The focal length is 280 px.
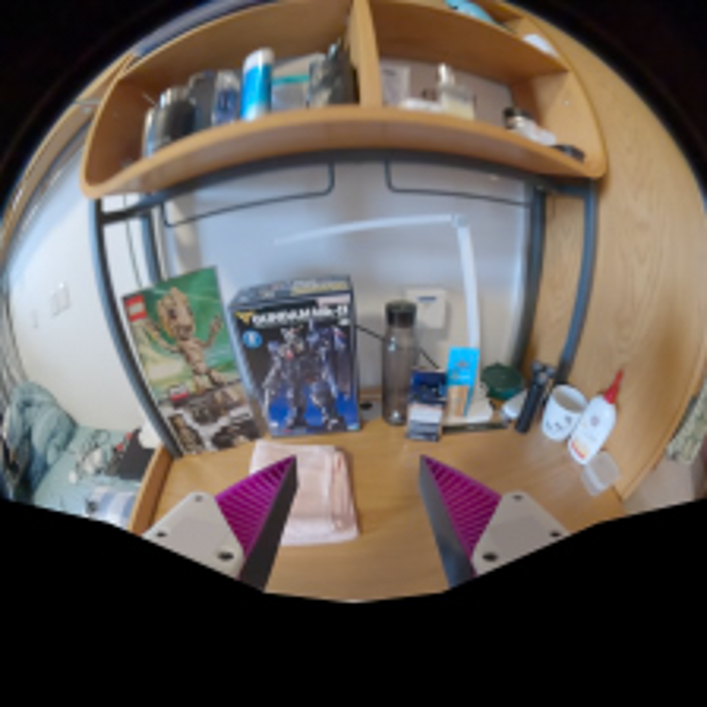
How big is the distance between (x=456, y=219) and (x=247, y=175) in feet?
1.13

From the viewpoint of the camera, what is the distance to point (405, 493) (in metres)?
0.43

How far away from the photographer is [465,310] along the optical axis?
0.64m

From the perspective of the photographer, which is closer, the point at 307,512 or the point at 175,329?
the point at 307,512

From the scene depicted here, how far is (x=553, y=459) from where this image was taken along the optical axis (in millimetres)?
424

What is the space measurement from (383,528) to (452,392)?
0.946ft

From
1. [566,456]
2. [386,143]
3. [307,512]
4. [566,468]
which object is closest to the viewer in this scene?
[386,143]

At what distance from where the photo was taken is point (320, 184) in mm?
475

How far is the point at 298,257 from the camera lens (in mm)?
548

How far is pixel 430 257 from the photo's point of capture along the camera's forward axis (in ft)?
1.87

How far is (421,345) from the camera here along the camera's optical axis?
675mm

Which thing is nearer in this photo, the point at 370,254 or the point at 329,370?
the point at 329,370

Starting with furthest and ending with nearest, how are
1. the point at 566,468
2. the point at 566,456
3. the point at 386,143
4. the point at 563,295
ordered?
the point at 563,295
the point at 566,456
the point at 566,468
the point at 386,143

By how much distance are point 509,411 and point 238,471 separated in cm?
59.7

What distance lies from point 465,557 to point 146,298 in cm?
52.0

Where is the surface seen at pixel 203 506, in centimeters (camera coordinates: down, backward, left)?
(6.1, -8.4, 6.0)

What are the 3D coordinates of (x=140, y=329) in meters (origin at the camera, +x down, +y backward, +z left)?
(-0.041, -0.380, 0.381)

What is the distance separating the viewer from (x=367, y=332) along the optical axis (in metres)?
0.57

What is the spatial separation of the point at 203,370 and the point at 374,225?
395mm

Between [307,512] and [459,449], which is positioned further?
[459,449]

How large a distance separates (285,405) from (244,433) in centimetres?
12.6

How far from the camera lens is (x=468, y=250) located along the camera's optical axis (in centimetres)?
43.1

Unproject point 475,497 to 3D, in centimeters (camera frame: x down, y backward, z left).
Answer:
(6.2, -9.9, -5.2)
